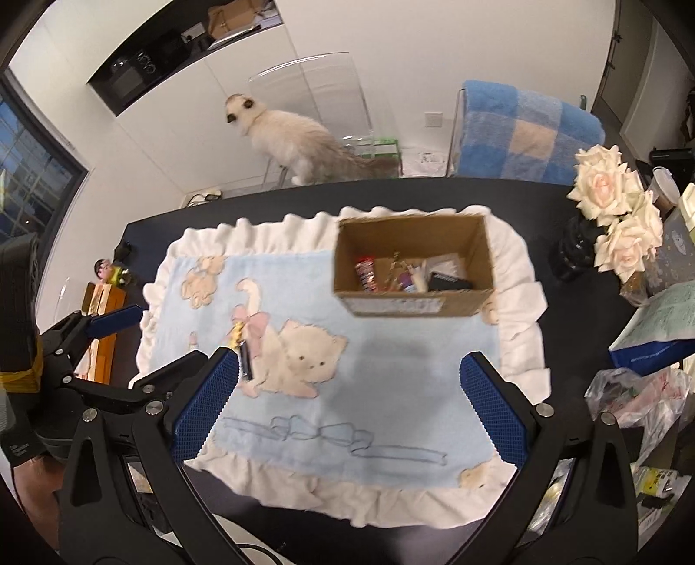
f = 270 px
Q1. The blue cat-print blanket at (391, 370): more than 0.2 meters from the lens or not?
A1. yes

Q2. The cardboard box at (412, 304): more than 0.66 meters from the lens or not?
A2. no

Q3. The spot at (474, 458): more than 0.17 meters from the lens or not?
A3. yes

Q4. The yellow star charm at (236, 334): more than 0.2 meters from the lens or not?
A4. yes

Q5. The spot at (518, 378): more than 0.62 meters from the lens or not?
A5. no

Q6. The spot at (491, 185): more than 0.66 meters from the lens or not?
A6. no

